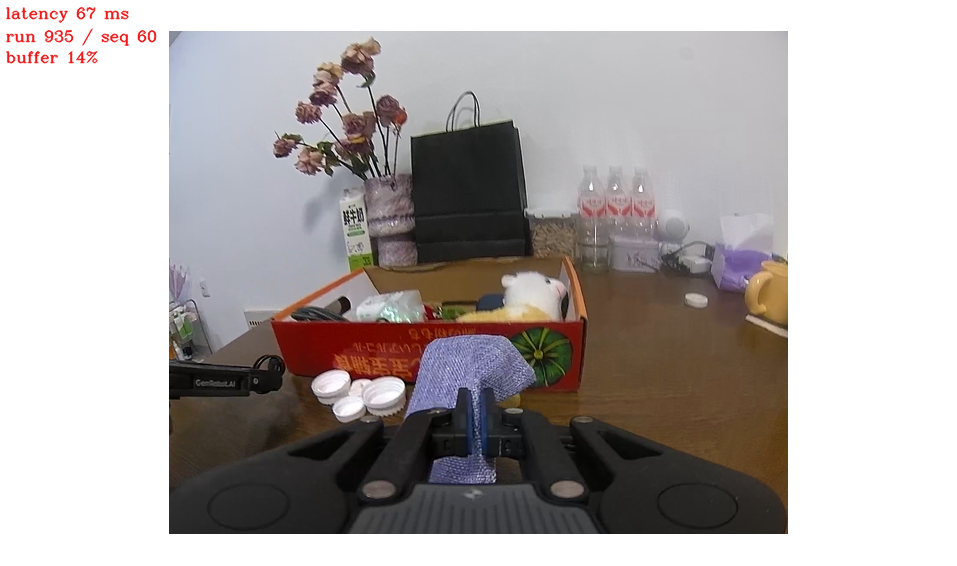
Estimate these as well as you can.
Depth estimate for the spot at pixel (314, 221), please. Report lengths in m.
0.939 metres.

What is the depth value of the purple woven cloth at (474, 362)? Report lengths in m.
0.158 metres.

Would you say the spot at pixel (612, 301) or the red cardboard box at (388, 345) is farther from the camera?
The spot at pixel (612, 301).

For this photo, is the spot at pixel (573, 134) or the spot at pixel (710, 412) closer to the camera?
The spot at pixel (710, 412).

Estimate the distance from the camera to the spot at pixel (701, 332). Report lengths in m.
0.335 metres.

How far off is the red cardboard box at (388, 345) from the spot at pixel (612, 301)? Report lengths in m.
0.345 metres.

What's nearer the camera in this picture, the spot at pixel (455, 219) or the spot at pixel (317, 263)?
The spot at pixel (455, 219).

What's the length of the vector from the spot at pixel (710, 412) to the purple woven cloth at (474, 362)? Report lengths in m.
0.216 metres.

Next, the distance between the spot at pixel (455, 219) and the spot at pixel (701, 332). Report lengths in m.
0.544 metres.

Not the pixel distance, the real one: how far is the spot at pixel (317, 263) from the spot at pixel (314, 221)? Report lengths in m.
0.145 metres.

